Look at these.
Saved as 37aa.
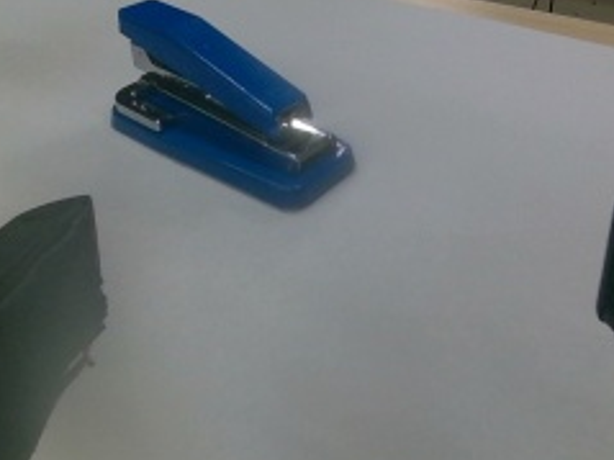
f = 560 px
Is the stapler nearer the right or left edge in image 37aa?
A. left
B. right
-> A.
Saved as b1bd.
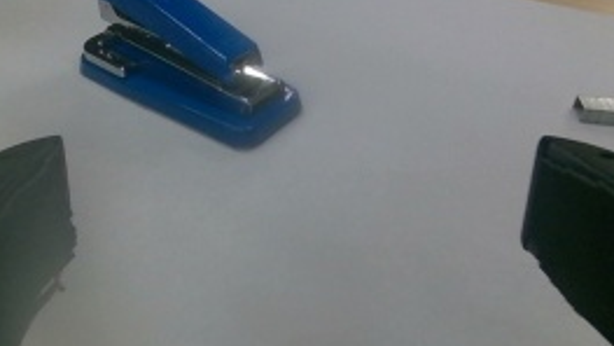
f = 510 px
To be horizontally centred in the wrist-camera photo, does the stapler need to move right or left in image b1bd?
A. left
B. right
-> B.
